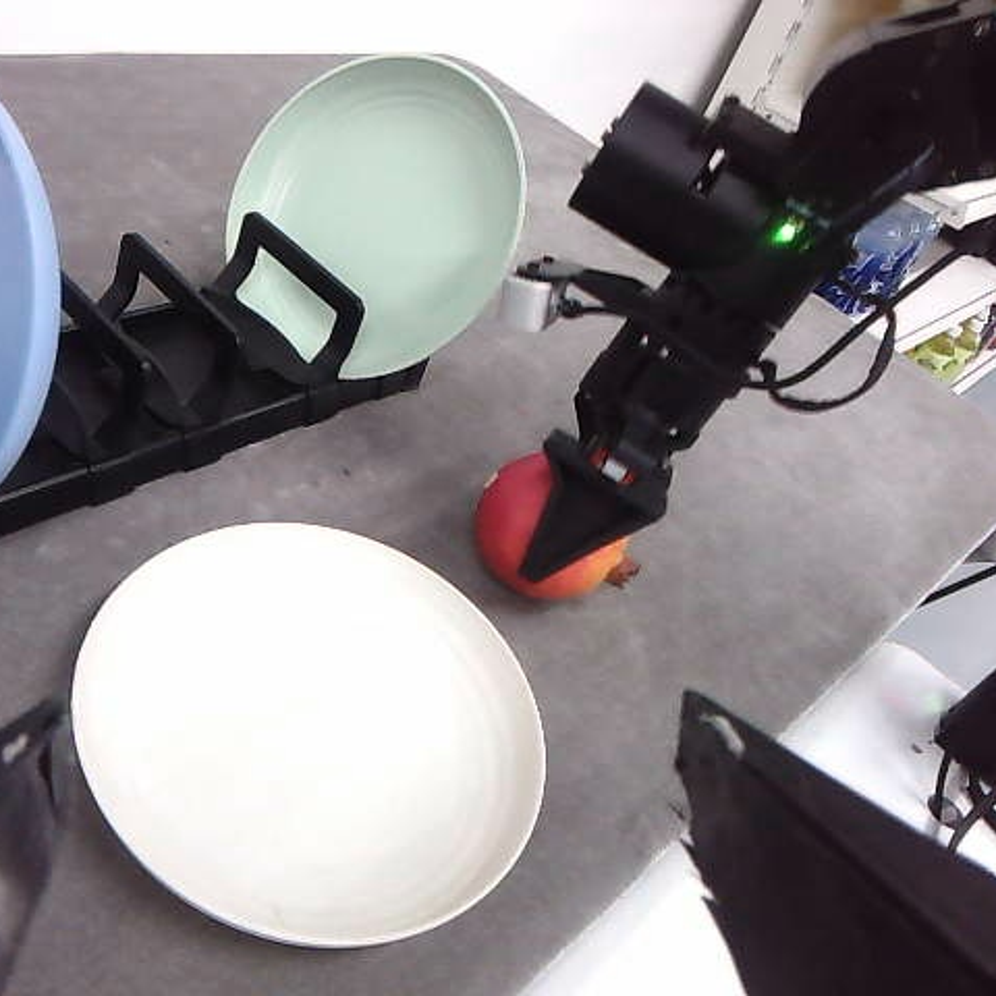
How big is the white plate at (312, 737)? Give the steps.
True span ≈ 20.2 cm
Edge pixels: (91, 627), (523, 843)
Span in the image = sqrt((523 - 91)^2 + (843 - 627)^2) = 483 px
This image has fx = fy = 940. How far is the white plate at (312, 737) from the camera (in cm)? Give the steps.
Depth = focal length * true span / span in the image = 940 * 20.2 / 483 = 39.3 cm
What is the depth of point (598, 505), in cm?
46.5
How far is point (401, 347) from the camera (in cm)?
56.9
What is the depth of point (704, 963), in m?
0.402
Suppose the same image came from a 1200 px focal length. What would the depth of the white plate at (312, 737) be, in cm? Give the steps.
Depth = focal length * true span / span in the image = 1200 * 20.2 / 483 = 50.2 cm
